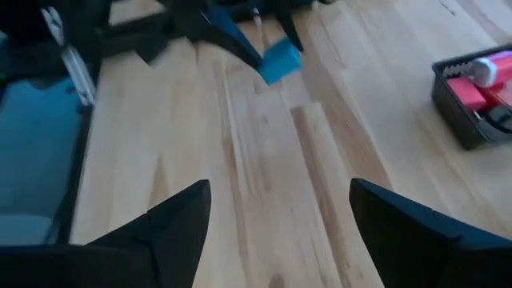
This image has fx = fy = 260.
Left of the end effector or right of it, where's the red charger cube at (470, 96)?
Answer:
Right.
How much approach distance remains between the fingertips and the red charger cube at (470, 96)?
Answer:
8.0 inches.
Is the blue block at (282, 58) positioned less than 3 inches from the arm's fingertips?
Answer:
No.
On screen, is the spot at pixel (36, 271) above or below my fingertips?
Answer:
Below.
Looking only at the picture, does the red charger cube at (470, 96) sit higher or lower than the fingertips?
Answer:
Higher.
